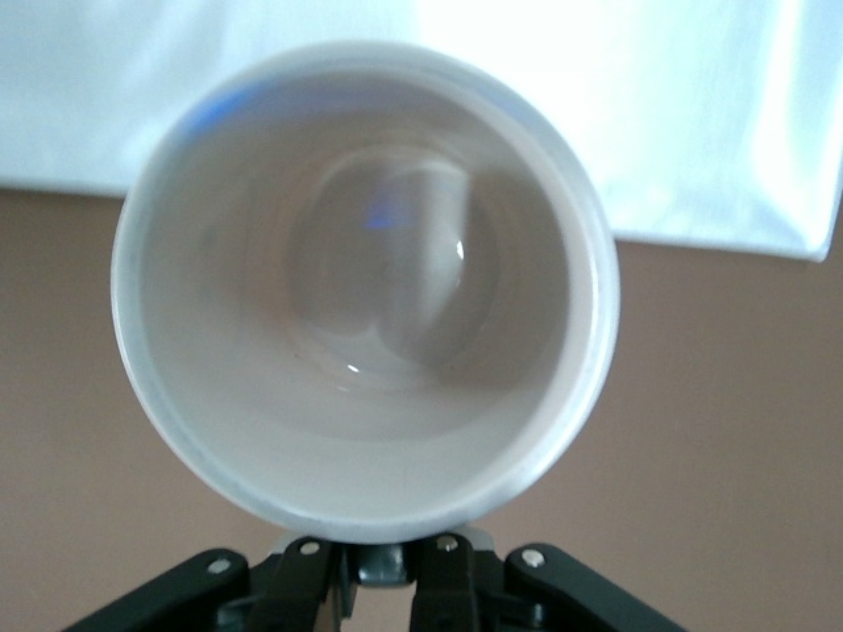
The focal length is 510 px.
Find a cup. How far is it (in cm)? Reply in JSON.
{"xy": [364, 269], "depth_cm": 18.0}
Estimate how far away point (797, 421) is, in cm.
30.0
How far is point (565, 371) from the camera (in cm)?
11.0
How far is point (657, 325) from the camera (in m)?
0.283
